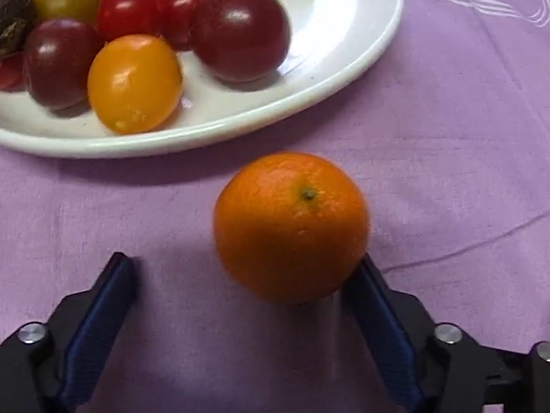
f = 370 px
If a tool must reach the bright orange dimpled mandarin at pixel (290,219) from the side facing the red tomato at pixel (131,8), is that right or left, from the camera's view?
left
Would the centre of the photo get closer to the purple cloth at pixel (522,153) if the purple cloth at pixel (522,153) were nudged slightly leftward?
yes
